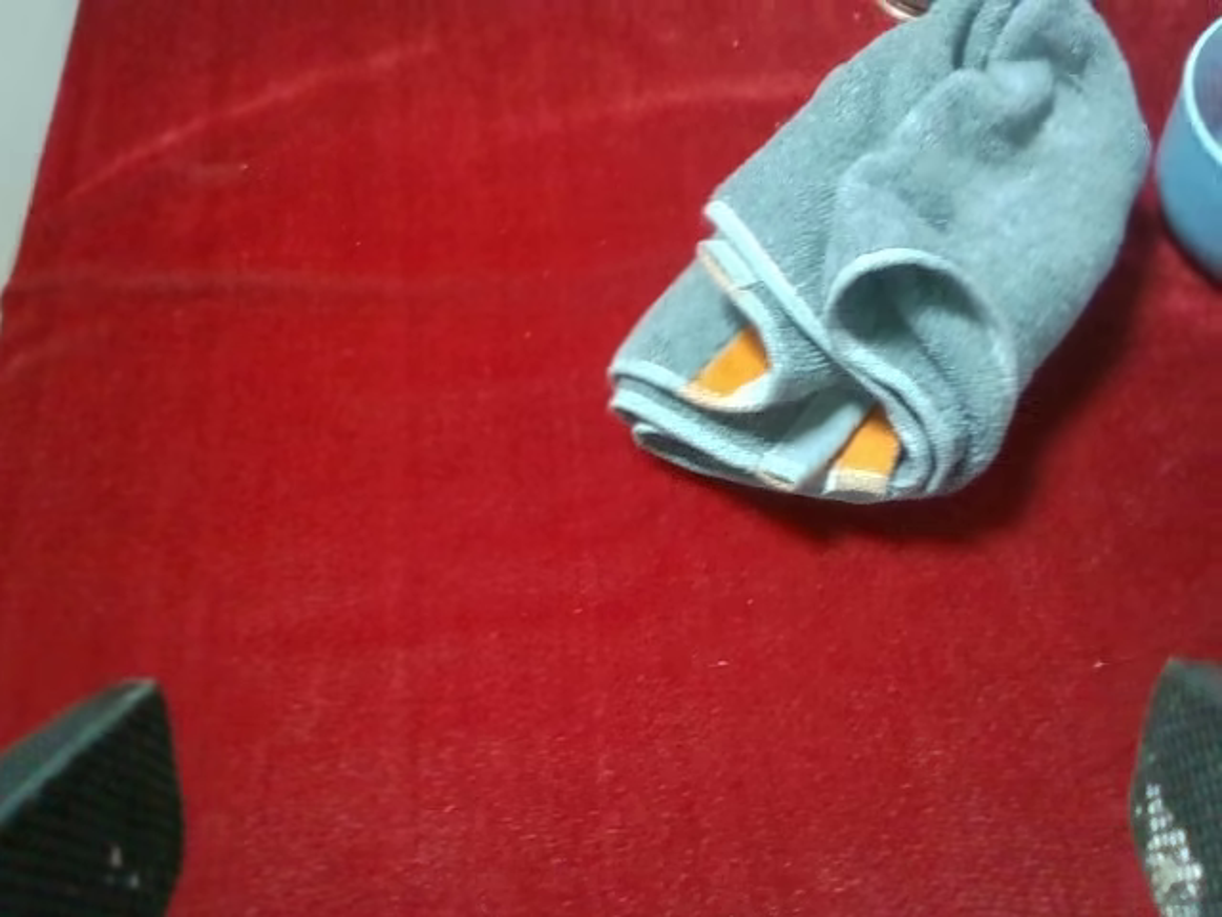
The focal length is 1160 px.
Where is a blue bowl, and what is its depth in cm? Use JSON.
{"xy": [1190, 151], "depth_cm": 40.5}
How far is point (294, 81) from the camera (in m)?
0.501
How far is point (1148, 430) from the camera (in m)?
0.406
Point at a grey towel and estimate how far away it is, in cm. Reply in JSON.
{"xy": [923, 230], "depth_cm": 34.3}
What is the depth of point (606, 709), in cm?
36.5
